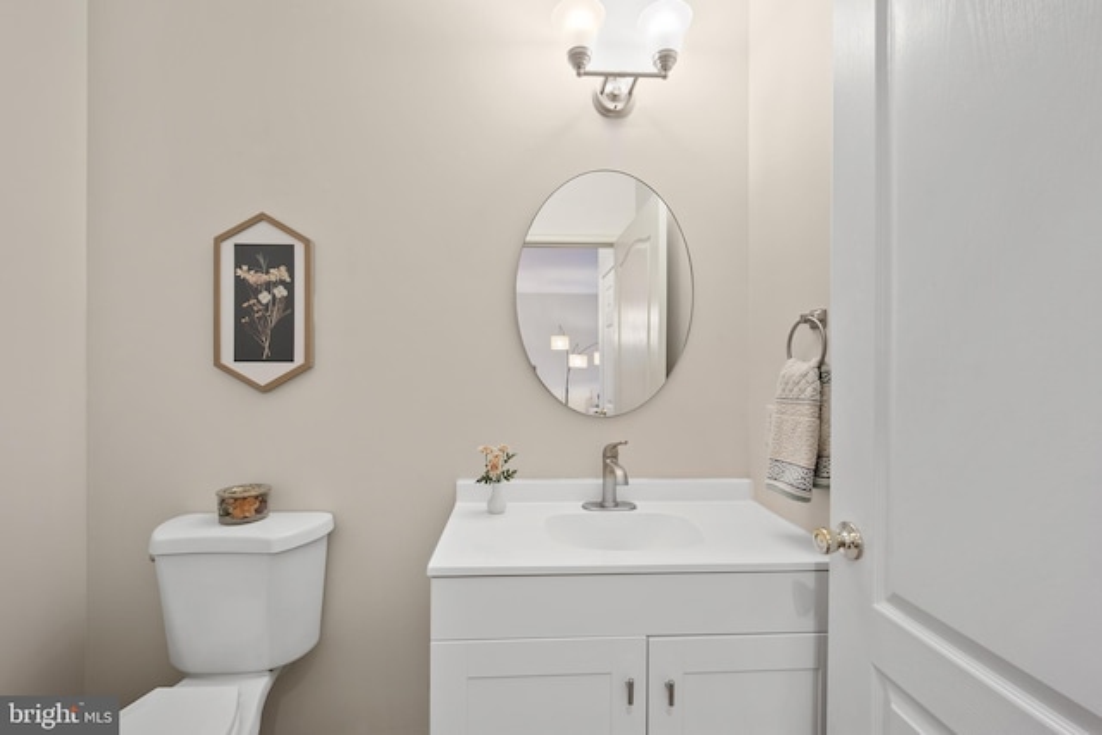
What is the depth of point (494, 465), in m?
1.377
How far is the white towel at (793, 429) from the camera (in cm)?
112.1
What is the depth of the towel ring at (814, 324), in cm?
113.8
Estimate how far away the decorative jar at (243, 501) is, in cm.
133.9
